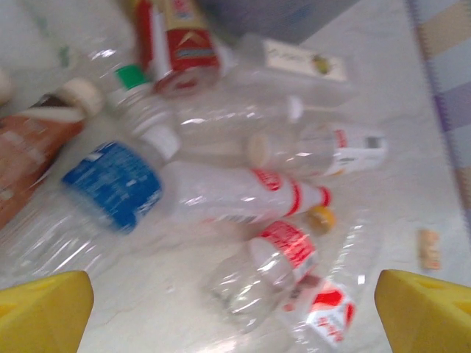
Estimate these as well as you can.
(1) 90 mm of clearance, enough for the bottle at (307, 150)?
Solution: yes
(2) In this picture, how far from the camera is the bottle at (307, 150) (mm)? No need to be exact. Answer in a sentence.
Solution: Along the camera's viewing axis, the bottle at (307, 150) is 316 mm out.
